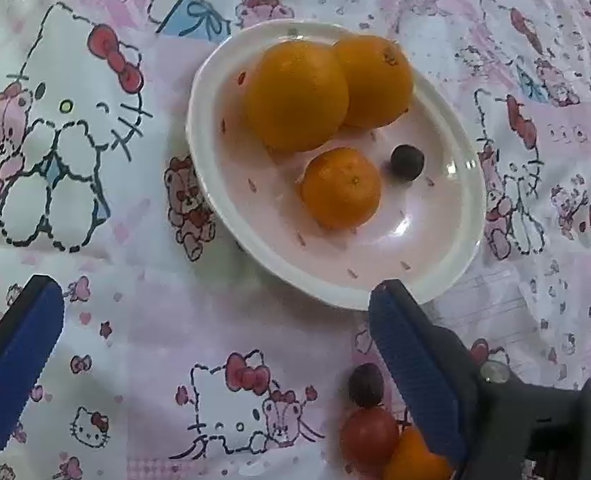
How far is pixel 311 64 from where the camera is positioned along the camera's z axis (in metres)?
0.209

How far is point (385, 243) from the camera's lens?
10.06 inches

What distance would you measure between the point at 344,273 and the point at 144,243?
104 mm

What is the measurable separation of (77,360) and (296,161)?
0.536 ft

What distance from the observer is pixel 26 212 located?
16.5 cm

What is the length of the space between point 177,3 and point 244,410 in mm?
246

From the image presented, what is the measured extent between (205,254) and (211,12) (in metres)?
0.162

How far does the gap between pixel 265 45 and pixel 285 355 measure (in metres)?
0.186

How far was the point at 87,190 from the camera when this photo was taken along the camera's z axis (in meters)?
0.174

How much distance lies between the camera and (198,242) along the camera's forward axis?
21.1 cm

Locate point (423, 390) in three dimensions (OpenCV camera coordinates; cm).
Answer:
(2.9, 3.3, 8.7)

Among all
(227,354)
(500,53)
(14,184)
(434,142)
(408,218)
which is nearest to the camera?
(14,184)

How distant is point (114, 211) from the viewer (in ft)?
0.587

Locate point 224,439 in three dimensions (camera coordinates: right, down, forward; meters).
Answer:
(-0.029, 0.095, 0.184)

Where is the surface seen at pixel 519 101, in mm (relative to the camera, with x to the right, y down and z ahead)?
(205, -111, 330)

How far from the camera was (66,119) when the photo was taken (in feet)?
0.577

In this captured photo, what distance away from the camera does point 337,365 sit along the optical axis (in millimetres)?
225

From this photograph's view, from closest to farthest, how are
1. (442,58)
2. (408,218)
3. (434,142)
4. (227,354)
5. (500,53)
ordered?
(227,354) → (408,218) → (434,142) → (442,58) → (500,53)

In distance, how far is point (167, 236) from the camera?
0.655 feet

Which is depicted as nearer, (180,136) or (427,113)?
(180,136)

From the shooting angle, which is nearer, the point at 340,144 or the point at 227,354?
the point at 227,354

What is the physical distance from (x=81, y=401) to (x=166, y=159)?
0.409 feet

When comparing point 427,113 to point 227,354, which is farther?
point 427,113
